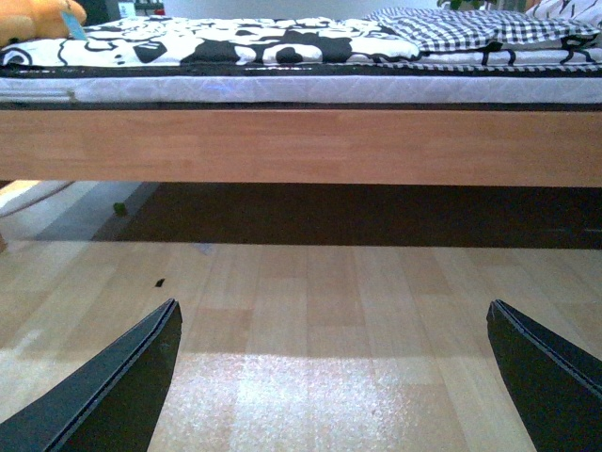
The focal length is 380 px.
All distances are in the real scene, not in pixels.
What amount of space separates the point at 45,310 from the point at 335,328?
2.264ft

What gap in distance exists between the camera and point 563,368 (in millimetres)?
76

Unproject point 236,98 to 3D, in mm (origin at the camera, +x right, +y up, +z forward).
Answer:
(-139, 284, 805)

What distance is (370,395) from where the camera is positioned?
68.9 centimetres

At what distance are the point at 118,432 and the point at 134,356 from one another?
0.56 inches

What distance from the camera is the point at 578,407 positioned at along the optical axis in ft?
0.239

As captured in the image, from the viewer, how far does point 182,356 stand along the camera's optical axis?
2.526 feet

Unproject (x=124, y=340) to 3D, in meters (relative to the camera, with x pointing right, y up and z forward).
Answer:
(-0.039, -0.024, 0.082)

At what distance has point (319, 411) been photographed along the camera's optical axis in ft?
2.169

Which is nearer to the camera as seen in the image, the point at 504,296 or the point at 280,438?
the point at 280,438

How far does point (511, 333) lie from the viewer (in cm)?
9.1

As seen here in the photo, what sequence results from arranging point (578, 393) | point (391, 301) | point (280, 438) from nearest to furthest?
point (578, 393) < point (280, 438) < point (391, 301)

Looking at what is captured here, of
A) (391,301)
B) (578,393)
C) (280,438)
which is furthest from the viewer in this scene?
(391,301)

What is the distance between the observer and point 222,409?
66.1 cm

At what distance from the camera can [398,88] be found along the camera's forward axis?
0.792 m

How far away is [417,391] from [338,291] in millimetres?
317

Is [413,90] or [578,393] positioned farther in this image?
[413,90]

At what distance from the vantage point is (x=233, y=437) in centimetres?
61.3

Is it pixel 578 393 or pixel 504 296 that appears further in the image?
pixel 504 296

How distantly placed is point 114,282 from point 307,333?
530mm

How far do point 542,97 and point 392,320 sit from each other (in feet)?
1.914

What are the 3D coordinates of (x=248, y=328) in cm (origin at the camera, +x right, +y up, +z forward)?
(-11.8, -22.1, 84.4)

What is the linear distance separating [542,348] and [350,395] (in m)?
0.670
